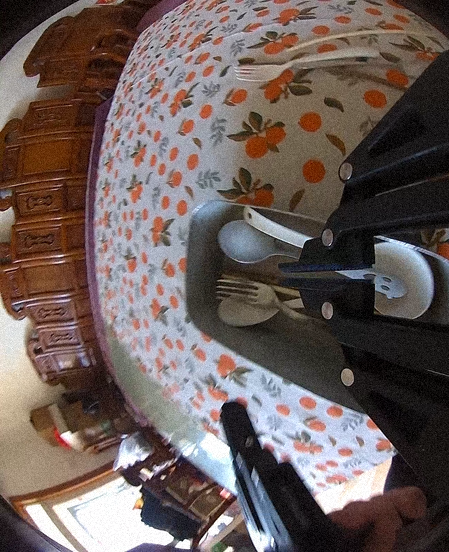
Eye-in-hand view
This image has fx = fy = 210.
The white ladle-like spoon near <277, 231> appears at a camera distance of 15 cm.
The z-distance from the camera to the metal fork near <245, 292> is 21 cm.
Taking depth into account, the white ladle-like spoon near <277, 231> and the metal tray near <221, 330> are 11 cm apart.
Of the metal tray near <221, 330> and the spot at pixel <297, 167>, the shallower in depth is the spot at pixel <297, 167>.
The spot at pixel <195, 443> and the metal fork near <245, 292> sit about 50 cm from each other.
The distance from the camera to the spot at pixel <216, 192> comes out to 22 cm.
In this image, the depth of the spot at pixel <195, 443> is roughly 44 cm.
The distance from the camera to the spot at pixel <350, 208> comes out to 7 cm.
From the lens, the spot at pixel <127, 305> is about 45 cm away.
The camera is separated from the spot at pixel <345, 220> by 7 cm.
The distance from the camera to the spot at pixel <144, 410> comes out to 64 cm.
